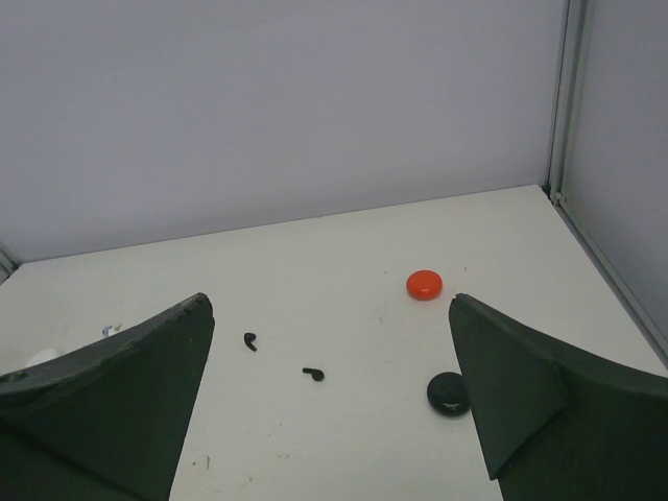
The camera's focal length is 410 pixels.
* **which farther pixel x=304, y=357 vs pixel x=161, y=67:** Pixel x=161, y=67
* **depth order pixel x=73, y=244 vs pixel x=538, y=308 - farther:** Pixel x=73, y=244
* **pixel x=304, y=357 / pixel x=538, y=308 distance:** 30.1 cm
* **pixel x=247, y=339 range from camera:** 56.3 cm
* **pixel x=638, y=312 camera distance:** 49.4 cm
